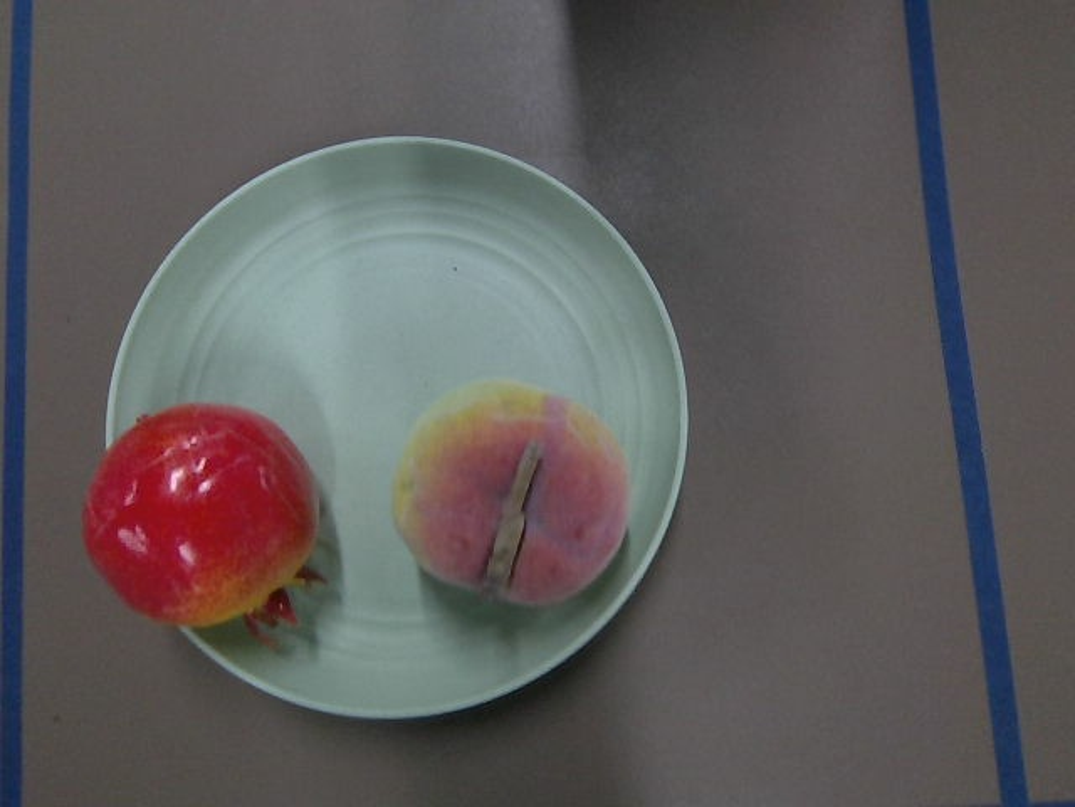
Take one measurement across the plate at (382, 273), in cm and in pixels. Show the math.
Actual span ≈ 22.7 cm
Edge pixels: (296, 158), (516, 687)
Span in pixels = √((516 − 296)² + (687 − 158)²) = 573 px
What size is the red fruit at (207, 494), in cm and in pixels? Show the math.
Actual span ≈ 7.2 cm
Edge pixels: (189, 624), (220, 406)
Span in pixels = √((220 − 189)² + (624 − 406)²) = 220 px
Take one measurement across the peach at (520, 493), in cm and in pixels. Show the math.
Actual span ≈ 7.8 cm
Edge pixels: (402, 458), (624, 525)
Span in pixels = √((624 − 402)² + (525 − 458)²) = 232 px
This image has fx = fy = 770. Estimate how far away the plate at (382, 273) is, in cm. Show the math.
Depth = focal length × actual span / span in pixels = 770 × 22.7 / 573 = 30.5 cm
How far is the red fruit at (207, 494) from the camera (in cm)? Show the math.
Depth = focal length × actual span / span in pixels = 770 × 7.2 / 220 = 25.2 cm
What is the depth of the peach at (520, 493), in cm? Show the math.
Depth = focal length × actual span / span in pixels = 770 × 7.8 / 232 = 25.9 cm
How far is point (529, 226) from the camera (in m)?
0.317
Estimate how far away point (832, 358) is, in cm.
31.4
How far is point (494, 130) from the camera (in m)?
0.336
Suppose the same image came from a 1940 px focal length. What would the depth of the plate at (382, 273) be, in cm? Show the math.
Depth = focal length × actual span / span in pixels = 1940 × 22.7 / 573 = 76.9 cm
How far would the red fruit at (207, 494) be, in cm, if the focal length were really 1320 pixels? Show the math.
Depth = focal length × actual span / span in pixels = 1320 × 7.2 / 220 = 43.2 cm
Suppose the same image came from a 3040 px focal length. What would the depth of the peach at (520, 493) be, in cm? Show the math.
Depth = focal length × actual span / span in pixels = 3040 × 7.8 / 232 = 102.2 cm
